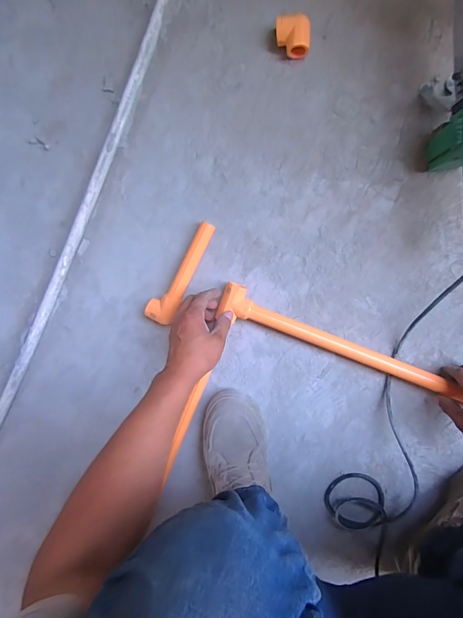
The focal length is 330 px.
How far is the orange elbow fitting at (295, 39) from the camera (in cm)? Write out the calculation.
Opposite edges: (292, 14), (292, 59)
Actual span ≈ 6.8 cm
Apparent span = 59 - 14 = 45 px
Depth = focal length * actual span / apparent span = 330 * 6.8 / 45 = 49.9 cm
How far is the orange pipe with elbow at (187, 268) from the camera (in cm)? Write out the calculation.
Opposite edges: (204, 222), (155, 322)
Actual span ≈ 19.2 cm
Apparent span = sqrt((204 - 155)^2 + (322 - 222)^2) = 111 px
Depth = focal length * actual span / apparent span = 330 * 19.2 / 111 = 57.1 cm
